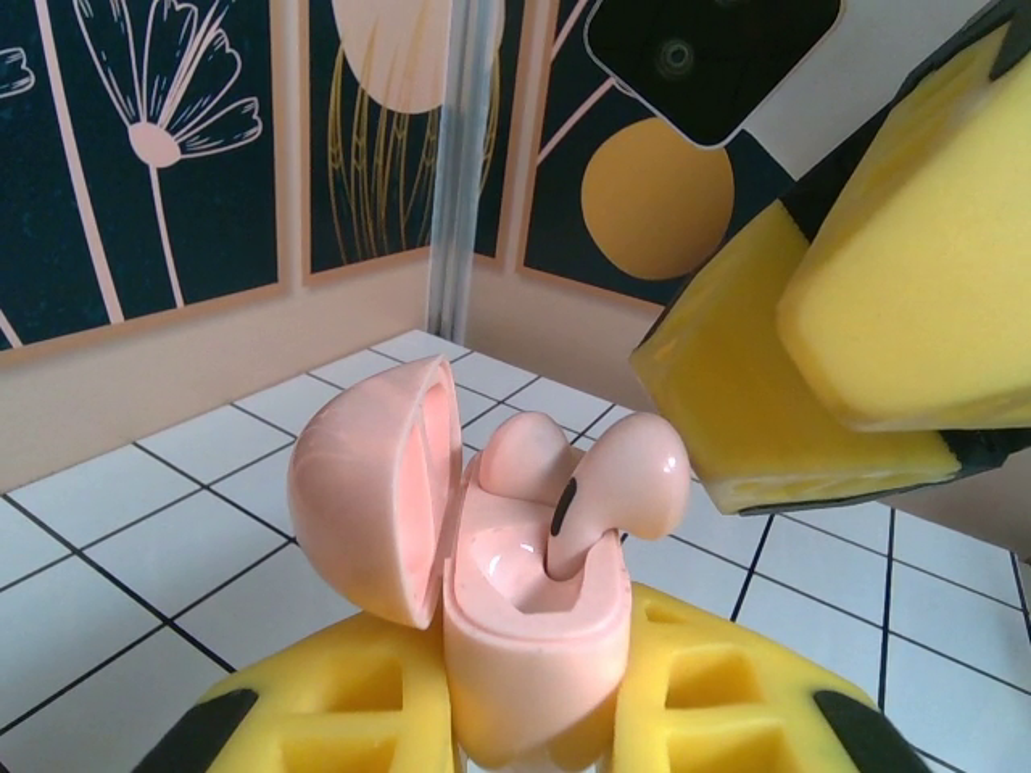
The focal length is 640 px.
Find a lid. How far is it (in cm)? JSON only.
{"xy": [374, 475], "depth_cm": 6.6}
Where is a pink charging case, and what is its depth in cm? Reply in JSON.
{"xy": [403, 532], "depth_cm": 6.6}
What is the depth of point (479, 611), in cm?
6.4
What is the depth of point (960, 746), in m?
0.389
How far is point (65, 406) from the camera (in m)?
0.496
